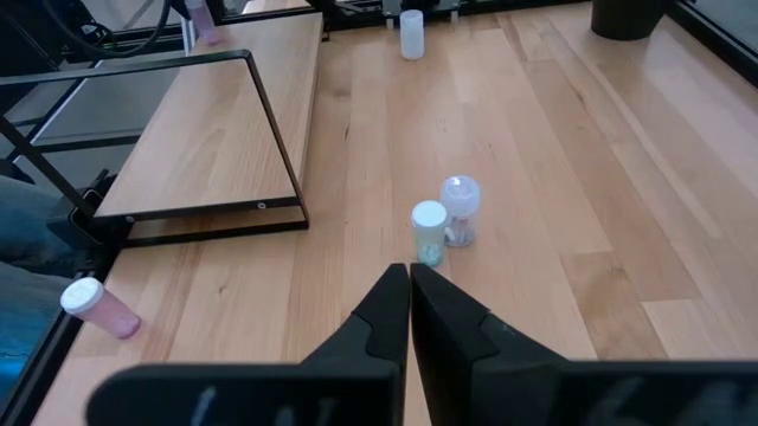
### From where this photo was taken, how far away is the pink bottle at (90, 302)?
approximately 28.4 centimetres

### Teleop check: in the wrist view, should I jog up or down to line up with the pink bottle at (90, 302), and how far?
10.7 centimetres down

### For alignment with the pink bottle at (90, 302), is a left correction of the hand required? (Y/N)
Y

